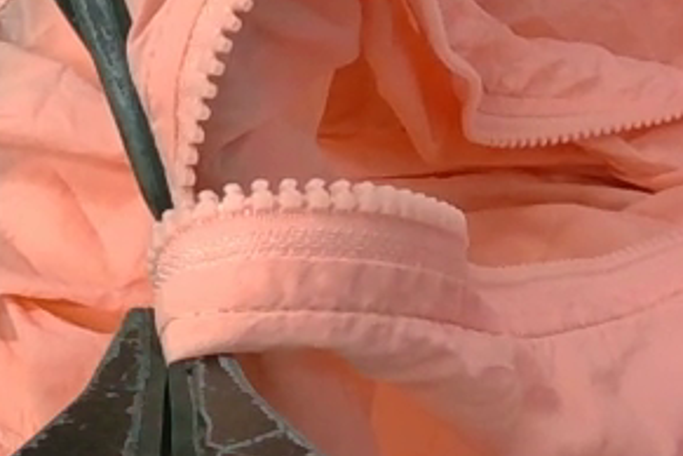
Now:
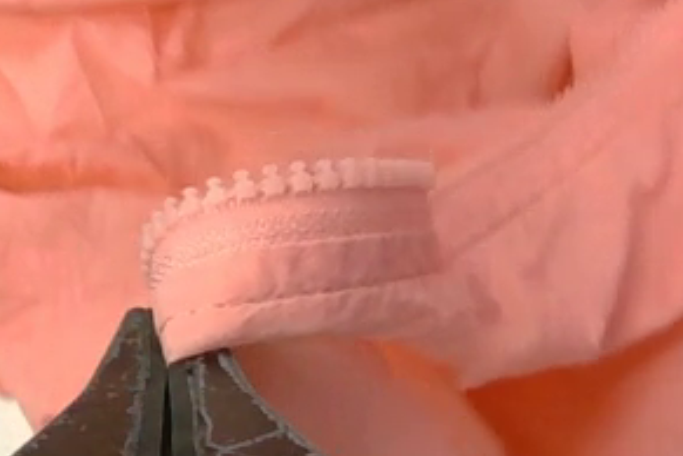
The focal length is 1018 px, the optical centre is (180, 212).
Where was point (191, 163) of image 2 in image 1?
hidden
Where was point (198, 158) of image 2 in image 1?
hidden
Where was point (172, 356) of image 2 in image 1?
on the gripper
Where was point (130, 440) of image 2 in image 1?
on the gripper
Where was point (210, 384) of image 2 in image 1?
on the gripper
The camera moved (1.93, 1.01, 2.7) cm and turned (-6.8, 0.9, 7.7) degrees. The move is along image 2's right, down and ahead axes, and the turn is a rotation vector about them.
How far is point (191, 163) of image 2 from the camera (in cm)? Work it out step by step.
Match in image 1: hidden, so can't triangulate
Depth by eye ≈ 33.5 cm
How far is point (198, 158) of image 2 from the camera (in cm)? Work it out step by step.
Match in image 1: hidden, so can't triangulate
Depth by eye ≈ 33.6 cm
